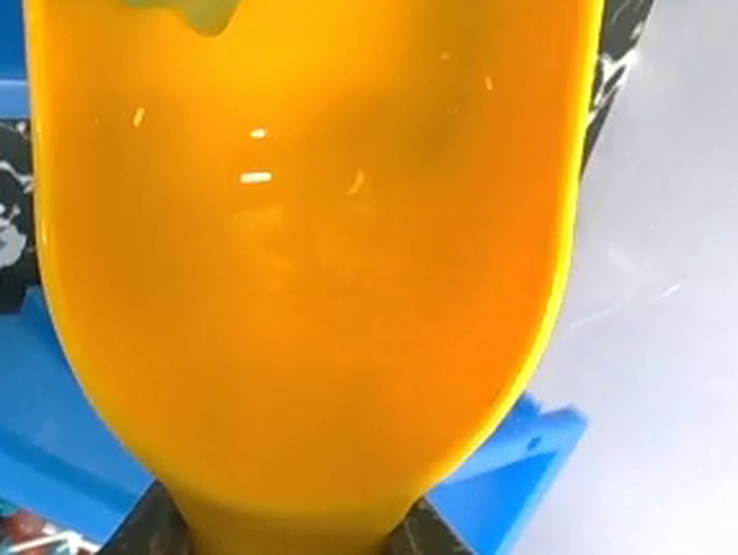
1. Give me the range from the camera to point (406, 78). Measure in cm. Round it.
12 cm.
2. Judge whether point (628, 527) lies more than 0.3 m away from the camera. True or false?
True.
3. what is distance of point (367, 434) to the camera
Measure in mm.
117 mm.
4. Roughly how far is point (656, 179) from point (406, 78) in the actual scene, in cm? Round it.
40 cm.
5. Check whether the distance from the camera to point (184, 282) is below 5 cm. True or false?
False.
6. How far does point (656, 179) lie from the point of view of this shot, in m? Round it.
0.50 m.
